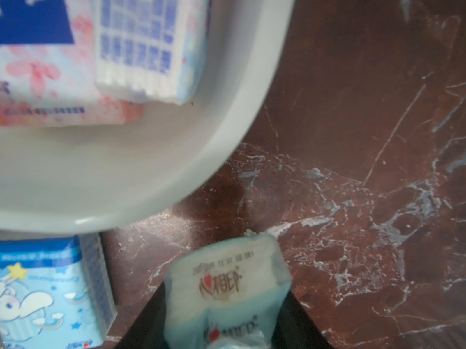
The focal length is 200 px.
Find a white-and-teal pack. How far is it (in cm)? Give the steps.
Position in the image: (227, 285)
Edges: (166, 292), (287, 292)
Size in pixels = 287 - 166 = 121 px
Actual size ≈ 4.7 cm
Distance = focal length × actual size / size in pixels = 200 × 4.7 / 121 = 7.8 cm
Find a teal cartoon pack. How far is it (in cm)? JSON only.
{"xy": [43, 281], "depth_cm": 9.9}
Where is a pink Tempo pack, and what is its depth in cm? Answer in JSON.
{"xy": [23, 42], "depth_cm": 6.3}
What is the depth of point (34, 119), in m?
0.072
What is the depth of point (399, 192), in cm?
13.1
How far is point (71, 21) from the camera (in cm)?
6.2
